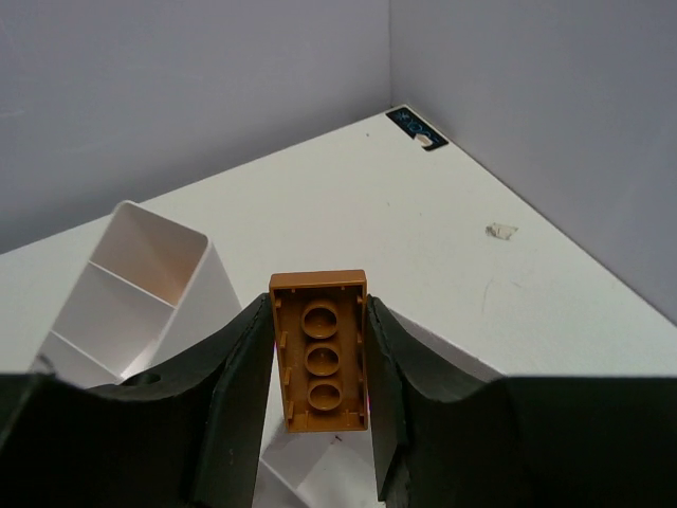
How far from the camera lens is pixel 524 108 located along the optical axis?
15.96 inches

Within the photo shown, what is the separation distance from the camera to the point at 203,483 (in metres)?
0.07

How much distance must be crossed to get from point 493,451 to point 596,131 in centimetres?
38.7

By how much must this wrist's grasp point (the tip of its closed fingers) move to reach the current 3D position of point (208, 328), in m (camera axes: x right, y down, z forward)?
(-0.089, 0.033, 0.153)

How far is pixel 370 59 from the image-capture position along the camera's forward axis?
1.893 feet

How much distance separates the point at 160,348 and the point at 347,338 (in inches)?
6.73

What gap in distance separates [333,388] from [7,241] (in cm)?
55.9

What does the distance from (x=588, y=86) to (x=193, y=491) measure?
39.3 centimetres

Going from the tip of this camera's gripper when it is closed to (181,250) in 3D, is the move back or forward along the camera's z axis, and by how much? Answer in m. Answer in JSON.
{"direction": "forward", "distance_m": 0.166}

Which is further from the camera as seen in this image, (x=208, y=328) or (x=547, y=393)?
(x=208, y=328)

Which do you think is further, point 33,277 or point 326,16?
point 326,16

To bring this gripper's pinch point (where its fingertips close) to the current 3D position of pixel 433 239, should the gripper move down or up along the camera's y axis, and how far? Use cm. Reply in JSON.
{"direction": "up", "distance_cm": 3.8}

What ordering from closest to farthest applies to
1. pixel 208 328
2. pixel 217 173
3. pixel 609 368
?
pixel 208 328 → pixel 609 368 → pixel 217 173

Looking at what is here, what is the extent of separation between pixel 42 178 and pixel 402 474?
571mm

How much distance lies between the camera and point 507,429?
0.03 meters

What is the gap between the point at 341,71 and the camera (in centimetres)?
56.9

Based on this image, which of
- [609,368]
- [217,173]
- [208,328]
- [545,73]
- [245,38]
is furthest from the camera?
[217,173]

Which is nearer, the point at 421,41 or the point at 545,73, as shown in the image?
the point at 545,73

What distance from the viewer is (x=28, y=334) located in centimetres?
40.8

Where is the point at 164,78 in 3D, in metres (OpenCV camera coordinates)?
(-0.202, -0.210, 0.477)

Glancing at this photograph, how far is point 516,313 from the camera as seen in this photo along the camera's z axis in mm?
366

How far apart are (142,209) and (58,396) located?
29.1cm

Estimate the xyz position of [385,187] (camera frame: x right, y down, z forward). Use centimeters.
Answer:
(5.5, -8.6, 49.1)

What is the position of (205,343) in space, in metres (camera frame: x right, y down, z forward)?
(-0.032, 0.020, 0.099)

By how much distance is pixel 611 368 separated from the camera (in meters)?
0.33

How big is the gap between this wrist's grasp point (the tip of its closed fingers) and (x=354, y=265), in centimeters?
27.3

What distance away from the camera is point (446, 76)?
1.628 feet
